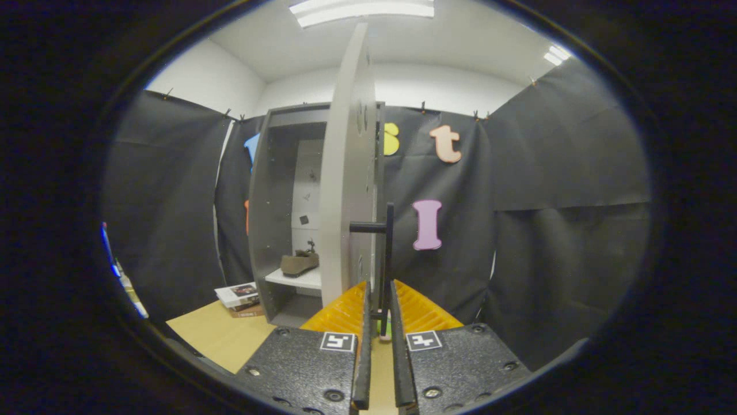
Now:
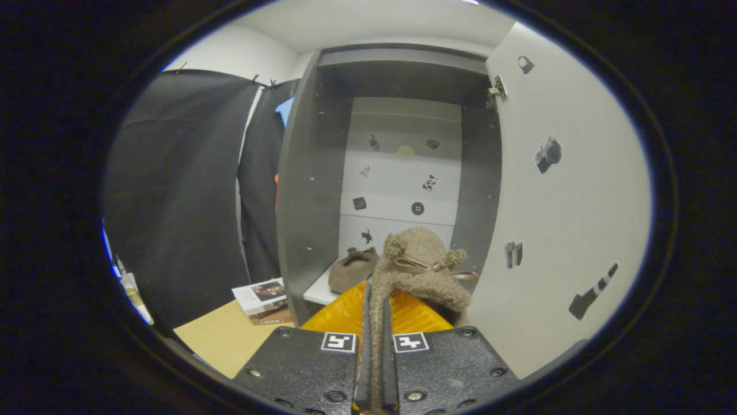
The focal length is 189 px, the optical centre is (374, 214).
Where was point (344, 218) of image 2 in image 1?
[294, 231]
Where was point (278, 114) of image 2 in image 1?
[247, 149]
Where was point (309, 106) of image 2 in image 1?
[265, 156]
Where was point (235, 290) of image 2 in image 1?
[217, 290]
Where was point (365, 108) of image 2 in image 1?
[307, 149]
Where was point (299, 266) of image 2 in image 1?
[264, 261]
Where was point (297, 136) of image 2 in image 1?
[259, 175]
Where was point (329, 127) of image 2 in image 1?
[278, 169]
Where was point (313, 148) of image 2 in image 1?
[268, 185]
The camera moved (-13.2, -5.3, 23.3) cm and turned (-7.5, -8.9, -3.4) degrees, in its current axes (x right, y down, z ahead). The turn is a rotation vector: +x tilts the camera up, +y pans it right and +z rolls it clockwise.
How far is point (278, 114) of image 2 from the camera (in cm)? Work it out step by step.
Same point in image 1: (247, 149)
Lens distortion: too large to triangulate
Estimated depth ≈ 86.0 cm
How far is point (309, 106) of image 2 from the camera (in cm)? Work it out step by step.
Same point in image 1: (265, 156)
Lens distortion: too large to triangulate
Estimated depth ≈ 28.1 cm
